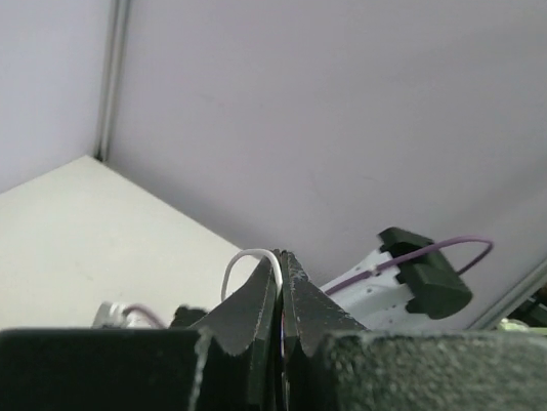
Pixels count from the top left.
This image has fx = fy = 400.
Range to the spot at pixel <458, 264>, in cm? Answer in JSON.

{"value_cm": 83.0}

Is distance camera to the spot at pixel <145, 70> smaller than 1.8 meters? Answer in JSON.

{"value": true}

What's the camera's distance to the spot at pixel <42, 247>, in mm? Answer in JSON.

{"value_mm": 794}

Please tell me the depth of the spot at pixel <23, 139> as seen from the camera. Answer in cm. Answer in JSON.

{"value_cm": 84.0}

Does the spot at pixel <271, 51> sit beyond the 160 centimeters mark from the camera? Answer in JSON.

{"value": false}

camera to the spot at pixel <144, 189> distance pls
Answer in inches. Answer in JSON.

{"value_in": 42.8}

